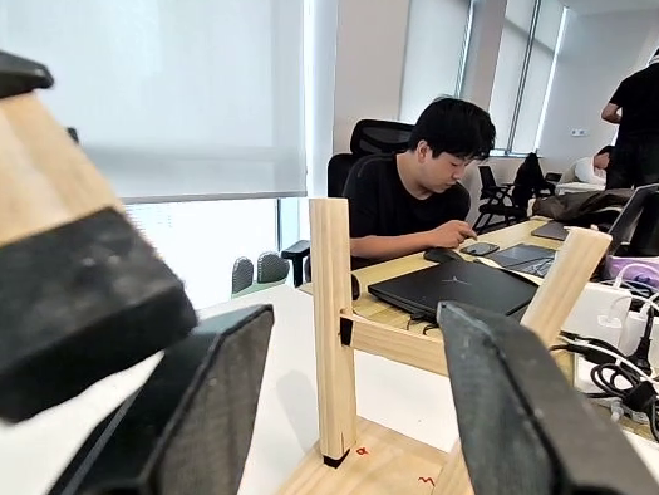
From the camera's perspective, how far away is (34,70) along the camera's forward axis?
3.67 inches

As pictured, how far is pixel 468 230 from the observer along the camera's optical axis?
3.512 feet

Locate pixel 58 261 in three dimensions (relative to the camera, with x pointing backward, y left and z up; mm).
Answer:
(-72, 48, -3)

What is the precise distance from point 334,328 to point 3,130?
0.737 feet

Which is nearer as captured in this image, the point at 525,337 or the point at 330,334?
the point at 525,337

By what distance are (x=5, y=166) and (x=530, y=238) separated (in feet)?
4.85

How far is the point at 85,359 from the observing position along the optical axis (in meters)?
0.07

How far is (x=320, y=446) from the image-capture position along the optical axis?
29.7 centimetres

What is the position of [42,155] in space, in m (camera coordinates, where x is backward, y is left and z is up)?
(-0.082, 0.057, 0.018)

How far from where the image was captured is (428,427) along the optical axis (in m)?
0.37

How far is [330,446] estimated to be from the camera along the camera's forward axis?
0.29 metres

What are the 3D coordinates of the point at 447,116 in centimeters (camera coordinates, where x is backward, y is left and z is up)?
(-108.4, -32.9, 36.1)

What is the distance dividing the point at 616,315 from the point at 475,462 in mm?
566

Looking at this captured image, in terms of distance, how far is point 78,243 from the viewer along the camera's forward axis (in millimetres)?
75

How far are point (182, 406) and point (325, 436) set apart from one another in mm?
265

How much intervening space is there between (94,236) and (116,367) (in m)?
0.03

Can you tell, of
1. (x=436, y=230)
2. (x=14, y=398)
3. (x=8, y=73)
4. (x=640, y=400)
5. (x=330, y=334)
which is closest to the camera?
(x=14, y=398)

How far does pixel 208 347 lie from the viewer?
0.07 meters

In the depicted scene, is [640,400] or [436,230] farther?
[436,230]

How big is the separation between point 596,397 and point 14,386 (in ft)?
1.72

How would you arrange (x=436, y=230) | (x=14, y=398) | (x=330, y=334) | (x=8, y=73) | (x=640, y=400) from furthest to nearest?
(x=436, y=230) > (x=640, y=400) > (x=330, y=334) > (x=8, y=73) > (x=14, y=398)

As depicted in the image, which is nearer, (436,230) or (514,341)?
(514,341)

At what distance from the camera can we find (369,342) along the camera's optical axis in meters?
0.28
